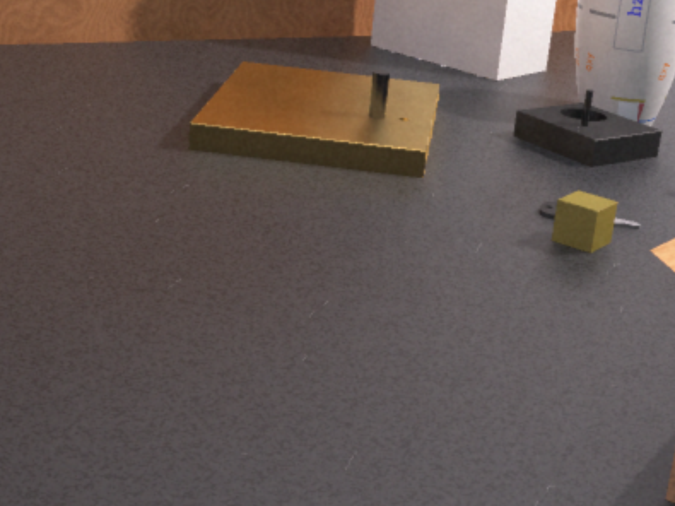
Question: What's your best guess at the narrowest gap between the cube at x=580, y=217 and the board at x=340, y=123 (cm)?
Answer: 11

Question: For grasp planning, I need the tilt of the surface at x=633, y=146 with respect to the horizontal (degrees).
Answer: 90

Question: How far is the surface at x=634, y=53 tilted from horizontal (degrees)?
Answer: 83

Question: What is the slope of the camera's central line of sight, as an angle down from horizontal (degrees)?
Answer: 21

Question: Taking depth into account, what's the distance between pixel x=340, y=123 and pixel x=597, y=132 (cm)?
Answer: 17

